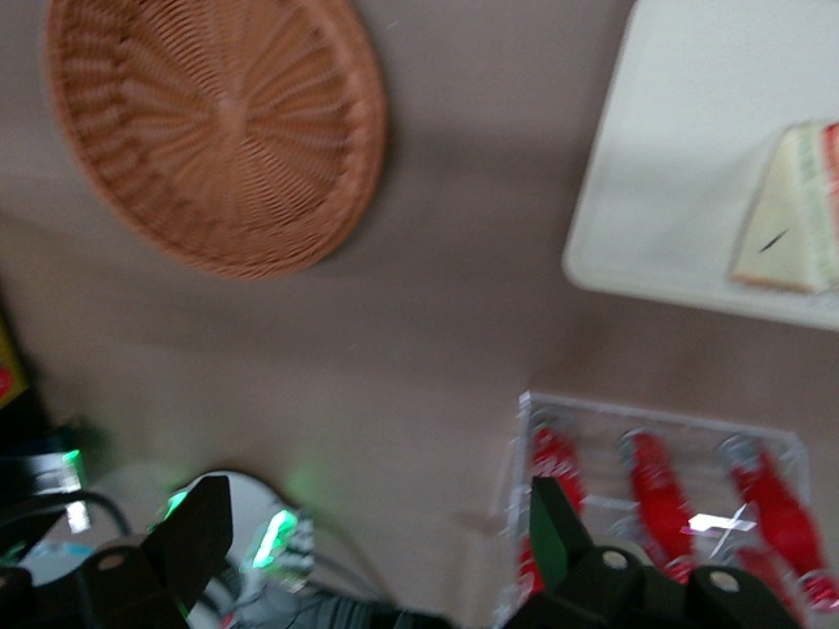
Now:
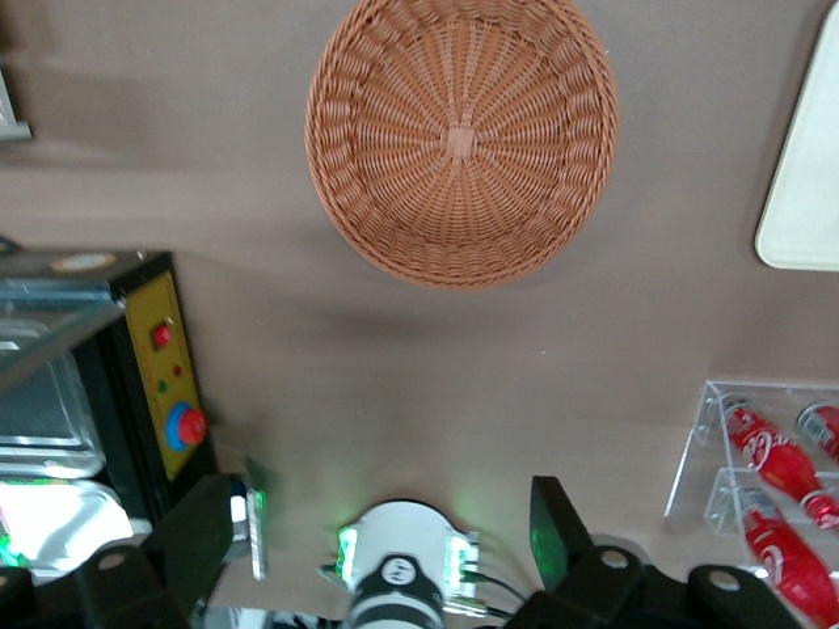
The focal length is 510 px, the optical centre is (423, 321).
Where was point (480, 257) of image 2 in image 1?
[262, 244]
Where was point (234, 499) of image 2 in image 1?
[42, 456]
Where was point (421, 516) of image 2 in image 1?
[241, 491]
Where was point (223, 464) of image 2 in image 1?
[55, 417]
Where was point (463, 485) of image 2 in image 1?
[289, 464]
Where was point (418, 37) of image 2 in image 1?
out of view
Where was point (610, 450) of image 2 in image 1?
[430, 449]
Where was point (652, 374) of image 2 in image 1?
[467, 380]
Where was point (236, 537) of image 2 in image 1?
[46, 491]
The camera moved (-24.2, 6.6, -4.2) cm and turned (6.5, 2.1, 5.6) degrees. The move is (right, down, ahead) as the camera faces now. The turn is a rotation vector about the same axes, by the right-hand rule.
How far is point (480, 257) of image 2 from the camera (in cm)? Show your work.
In image 1: (262, 244)
Lens distortion: small
With the camera's turn undone = (262, 244) rotated by (-6.5, -2.1, -5.6) degrees = (239, 319)
Disparity in x = 239 - 480 = -241 px
Pixels from centre = 239 - 423 = -184 px
Depth = (focal length * move right - pixels from centre * move ahead) / disparity = (510 * (-24.2) - (-184) * (-4.2)) / (-241) = (-12342 - 772.8) / (-241) = -13114.8 / (-241) = 54.4 cm
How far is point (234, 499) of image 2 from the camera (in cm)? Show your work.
In image 1: (42, 456)
Lens distortion: small
With the camera's turn undone = (42, 456) rotated by (-6.5, -2.1, -5.6) degrees = (14, 566)
Disparity in x = 14 - 234 = -220 px
Pixels from centre = 14 - 423 = -409 px
Depth = (focal length * move right - pixels from centre * move ahead) / disparity = (510 * (-24.2) - (-409) * (-4.2)) / (-220) = (-12342 - 1717.8) / (-220) = -14059.8 / (-220) = 63.9 cm
